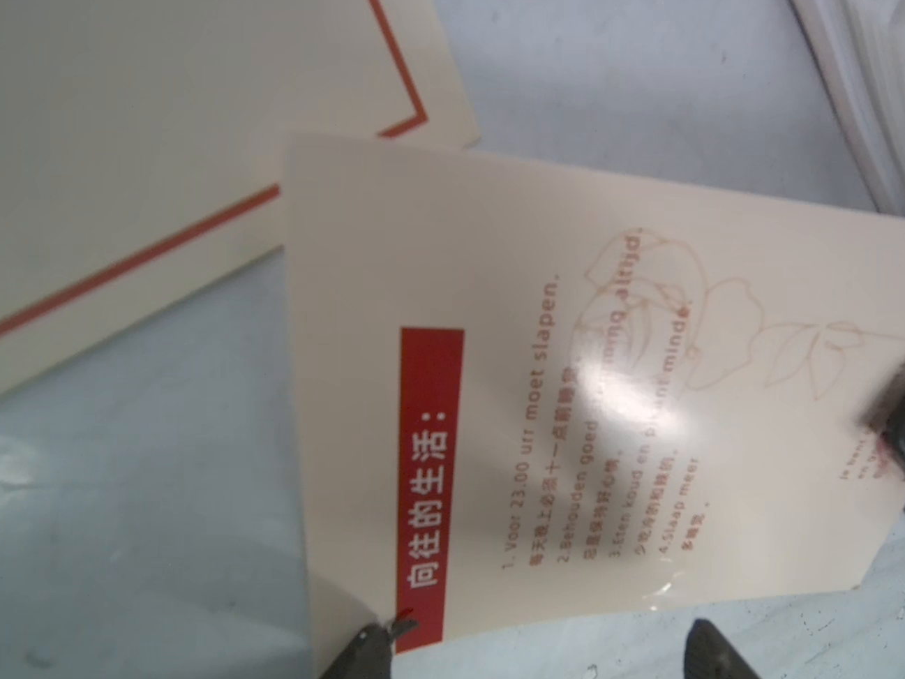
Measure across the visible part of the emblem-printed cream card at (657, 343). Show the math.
Physical span ≈ 9.5 cm
Endpoints: (626, 610), (677, 184)
Span in the image = √((677 - 626)² + (610 - 184)²) = 429 px
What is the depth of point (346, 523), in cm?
8.3
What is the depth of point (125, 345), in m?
0.06
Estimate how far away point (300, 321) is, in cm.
7.0
